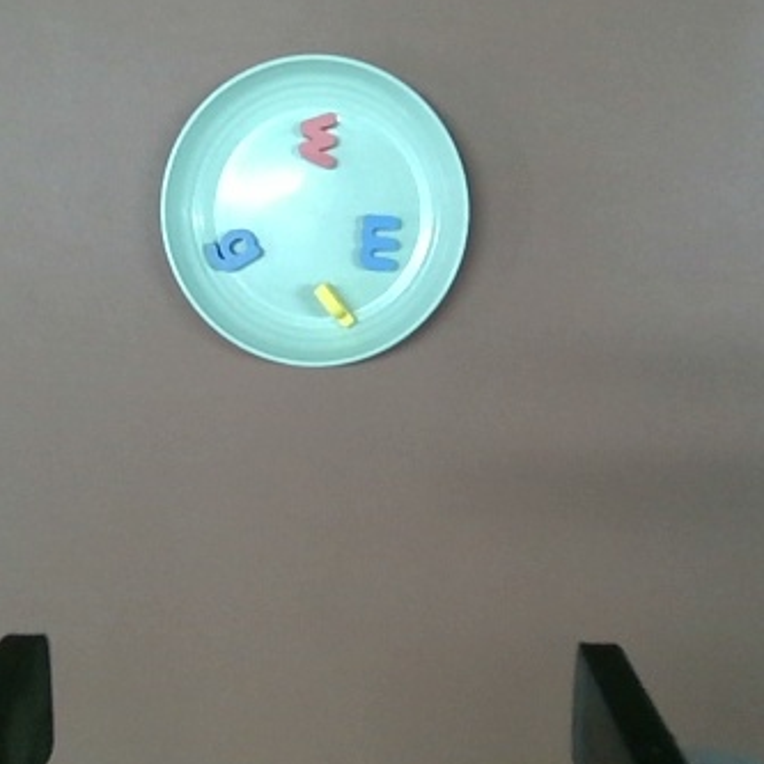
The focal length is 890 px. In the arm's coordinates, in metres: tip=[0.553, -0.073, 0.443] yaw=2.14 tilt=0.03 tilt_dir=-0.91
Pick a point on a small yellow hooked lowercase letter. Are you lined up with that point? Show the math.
Small yellow hooked lowercase letter: pixel (326, 294)
Spot straight below the gripper: (376, 381)
Error right in the image ~ -0.031 m
Error up in the image ~ 0.060 m
Image right, in the arm's axes = (cos(yaw), sin(yaw)) = (cos(2.14), sin(2.14)) = (-0.539, 0.842)
Image up, in the arm's axes = (-sin(yaw), cos(yaw)) = (-0.842, -0.539)
Move = error right * image right + error up * image up = -0.031 * (-0.539, 0.842) + 0.060 * (-0.842, -0.539) = (-0.034, -0.058) m
New position = tip + move = (0.553, -0.073) + (-0.034, -0.058) = (0.519, -0.131) m
Length of the move = sqrt((-0.034)**2 + (-0.058)**2) = 0.067 m
Lined up (within 0.02 m)? 0.067 >= 0.02, so no
